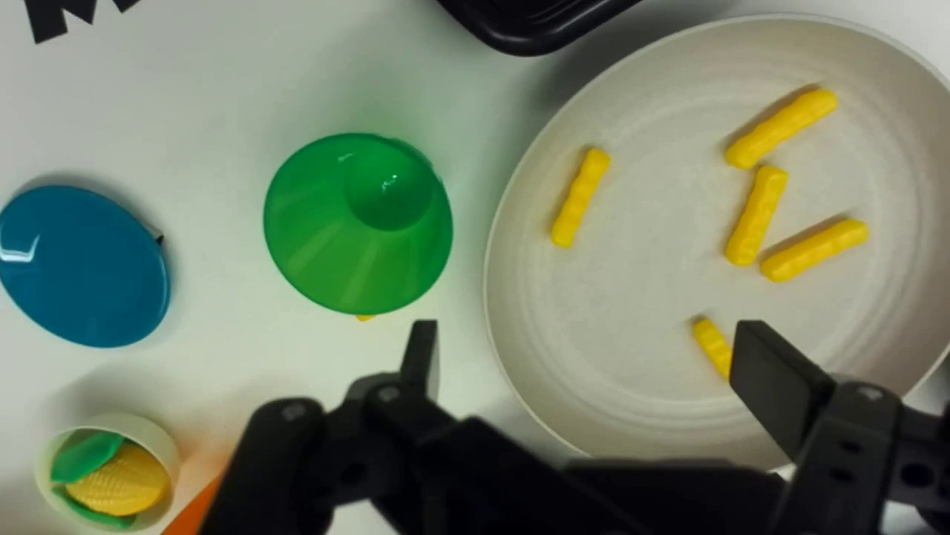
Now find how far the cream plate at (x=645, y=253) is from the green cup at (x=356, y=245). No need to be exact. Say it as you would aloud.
One hundred fifty-eight millimetres.

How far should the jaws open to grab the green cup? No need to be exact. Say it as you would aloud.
Ninety-four millimetres.

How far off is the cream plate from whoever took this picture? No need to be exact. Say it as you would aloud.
Three hundred three millimetres.

